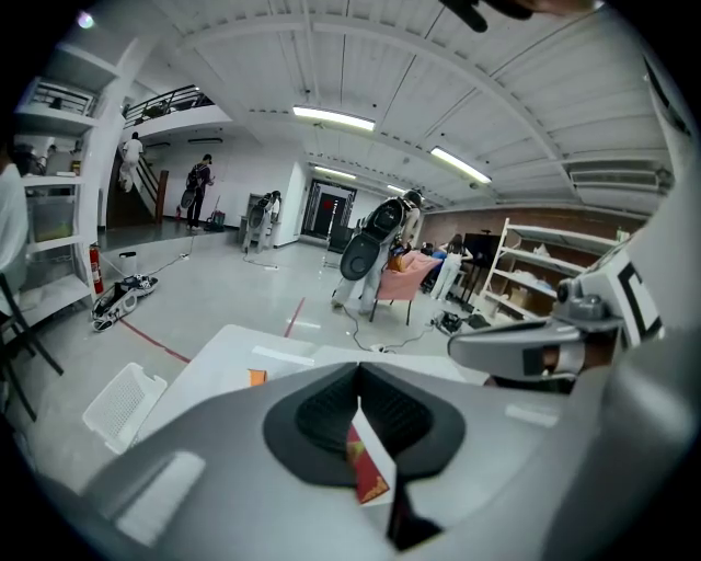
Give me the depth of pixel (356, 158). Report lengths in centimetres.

386.9 cm

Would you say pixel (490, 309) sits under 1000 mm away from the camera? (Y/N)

N

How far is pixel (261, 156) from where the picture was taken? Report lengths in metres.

3.264 m

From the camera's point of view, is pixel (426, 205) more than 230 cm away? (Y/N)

Y

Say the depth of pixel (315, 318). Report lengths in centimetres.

155.9 cm

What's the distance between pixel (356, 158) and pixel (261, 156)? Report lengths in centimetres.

248.0 cm

